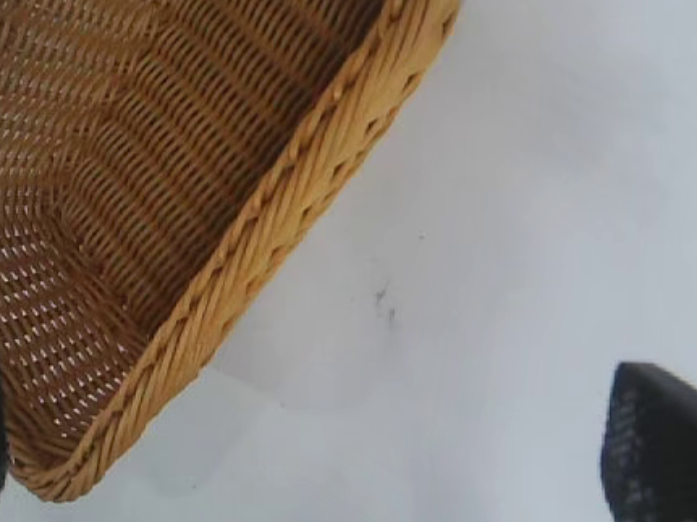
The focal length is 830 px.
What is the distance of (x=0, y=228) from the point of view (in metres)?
0.391

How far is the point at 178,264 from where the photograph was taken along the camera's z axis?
0.373 metres

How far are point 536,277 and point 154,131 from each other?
0.191 m

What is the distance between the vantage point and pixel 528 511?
1.012ft

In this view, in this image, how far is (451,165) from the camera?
30.8 centimetres

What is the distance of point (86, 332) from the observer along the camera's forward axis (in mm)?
376

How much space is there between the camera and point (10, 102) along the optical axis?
1.196ft

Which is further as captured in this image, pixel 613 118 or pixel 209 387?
pixel 209 387

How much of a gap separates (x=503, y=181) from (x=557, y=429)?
90 millimetres

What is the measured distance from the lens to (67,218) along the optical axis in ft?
1.351

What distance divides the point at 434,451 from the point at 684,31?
0.580ft

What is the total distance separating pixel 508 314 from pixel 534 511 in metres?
0.071

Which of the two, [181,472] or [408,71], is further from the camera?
[181,472]

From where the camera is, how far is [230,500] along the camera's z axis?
37.7 cm

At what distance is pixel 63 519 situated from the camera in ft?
1.458

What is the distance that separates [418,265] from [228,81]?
0.119 metres

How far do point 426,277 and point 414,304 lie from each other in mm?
12

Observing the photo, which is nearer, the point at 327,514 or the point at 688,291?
the point at 688,291

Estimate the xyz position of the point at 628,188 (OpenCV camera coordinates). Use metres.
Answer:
(0.094, -0.025, 0.281)

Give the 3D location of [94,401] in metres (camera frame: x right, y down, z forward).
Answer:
(-0.109, 0.060, 0.350)

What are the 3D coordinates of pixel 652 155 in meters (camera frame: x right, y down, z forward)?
(0.101, -0.035, 0.276)
